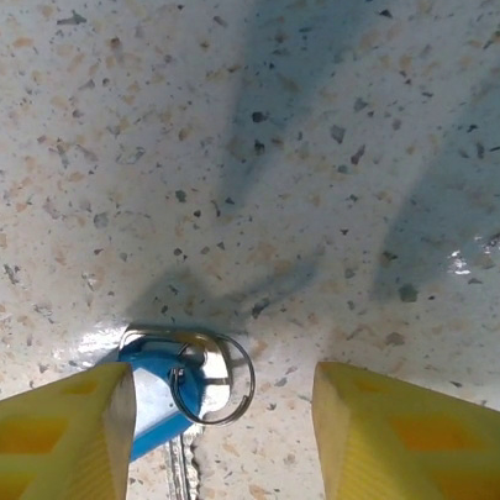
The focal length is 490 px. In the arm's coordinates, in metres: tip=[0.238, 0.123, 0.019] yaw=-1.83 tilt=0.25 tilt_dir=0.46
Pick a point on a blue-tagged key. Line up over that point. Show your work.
Blue-tagged key: pixel (156, 408)
Spot straight below the gripper: (230, 361)
Offset right in the picture ≈ -0.016 m
Offset up in the picture ≈ -0.013 m
Picture right, in the arm's axes = (cos(yaw), sin(yaw)) = (cos(-1.83), sin(-1.83)) = (-0.256, -0.967)
Picture up, in the arm's axes = (-sin(yaw), cos(yaw)) = (0.967, -0.256)
Move = offset right × picture right + offset up × picture up = -0.016 × (-0.256, -0.967) + (-0.013) × (0.967, -0.256) = (-0.008, 0.019) m
Target = tip + move = (0.238, 0.123) + (-0.008, 0.019) = (0.230, 0.142) m
Distance to move = √((-0.008)² + 0.019²) = 0.021 m
Already lined up (within 0.02 m)? 0.021 ≥ 0.02, so no
